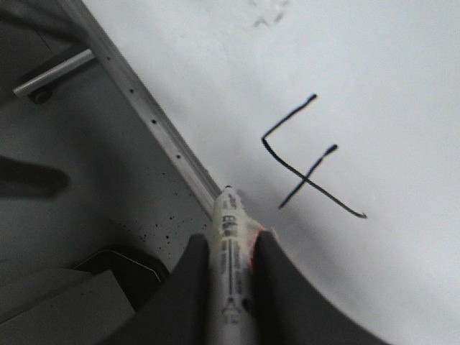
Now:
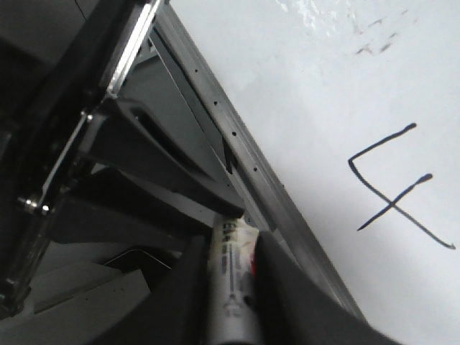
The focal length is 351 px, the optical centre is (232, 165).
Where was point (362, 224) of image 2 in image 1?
[281, 202]
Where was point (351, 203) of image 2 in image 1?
[269, 182]
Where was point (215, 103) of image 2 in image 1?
[131, 90]
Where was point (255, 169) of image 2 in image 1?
[178, 156]
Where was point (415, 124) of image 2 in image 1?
[315, 95]
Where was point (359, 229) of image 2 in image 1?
[279, 208]
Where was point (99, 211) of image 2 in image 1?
moved
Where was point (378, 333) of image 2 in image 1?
on the gripper
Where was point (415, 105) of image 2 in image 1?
[315, 75]
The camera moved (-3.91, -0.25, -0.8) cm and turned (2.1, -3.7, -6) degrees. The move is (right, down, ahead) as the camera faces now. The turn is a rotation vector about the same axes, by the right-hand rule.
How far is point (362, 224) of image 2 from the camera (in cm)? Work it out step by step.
Match in image 1: (281, 202)
Lens distortion: small
Without the rotation = (281, 202) rotated by (-2.1, 3.7, 6) degrees = (300, 222)
Disparity in x = 300 - 362 = -62 px
Pixels from centre = 300 - 232 = 68 px
Depth = (focal length × move right - pixels from centre × move ahead) / disparity = (351 × (-3.91) - 68 × (-0.8)) / (-62) = (-1372.41 - (-54.4)) / (-62) = -1318.01 / (-62) = 21.3 cm
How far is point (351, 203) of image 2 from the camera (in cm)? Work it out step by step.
Match in image 1: (269, 182)
Lens distortion: small
Without the rotation = (269, 182) rotated by (-2.1, 3.7, 6) degrees = (290, 200)
Disparity in x = 290 - 351 = -61 px
Pixels from centre = 290 - 232 = 58 px
Depth = (focal length × move right - pixels from centre × move ahead) / disparity = (351 × (-3.91) - 58 × (-0.8)) / (-61) = (-1372.41 - (-46.4)) / (-61) = -1326.01 / (-61) = 21.7 cm
